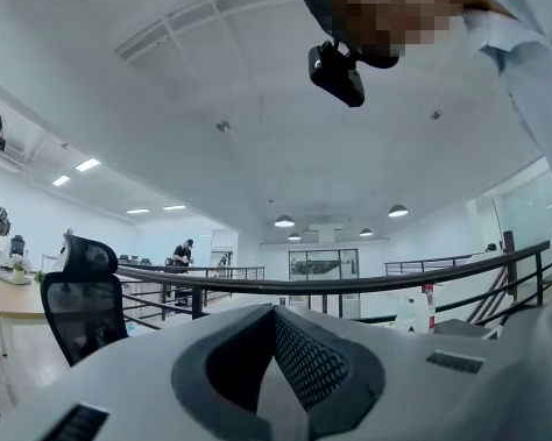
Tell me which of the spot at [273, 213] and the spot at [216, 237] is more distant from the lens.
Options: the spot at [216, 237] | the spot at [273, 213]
the spot at [273, 213]
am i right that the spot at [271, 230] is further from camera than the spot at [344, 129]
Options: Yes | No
Yes
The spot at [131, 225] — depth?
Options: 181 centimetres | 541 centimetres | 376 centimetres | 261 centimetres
541 centimetres
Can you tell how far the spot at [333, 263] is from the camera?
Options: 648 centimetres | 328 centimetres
648 centimetres
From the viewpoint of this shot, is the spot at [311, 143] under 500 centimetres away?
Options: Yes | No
Yes
